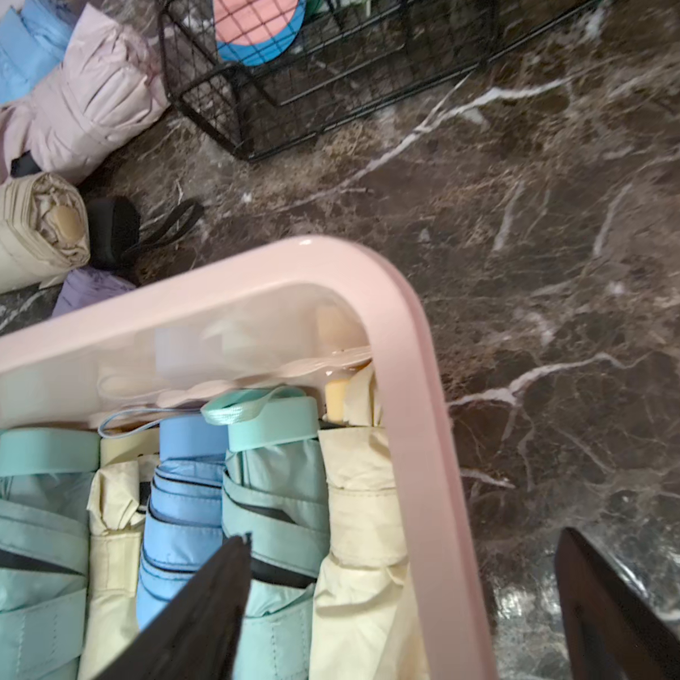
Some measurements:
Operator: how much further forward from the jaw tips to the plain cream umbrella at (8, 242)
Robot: Roughly 19 cm
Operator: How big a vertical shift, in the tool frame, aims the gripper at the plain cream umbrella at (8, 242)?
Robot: Up: 3 cm
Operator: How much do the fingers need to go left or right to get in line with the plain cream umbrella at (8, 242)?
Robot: Left: 25 cm
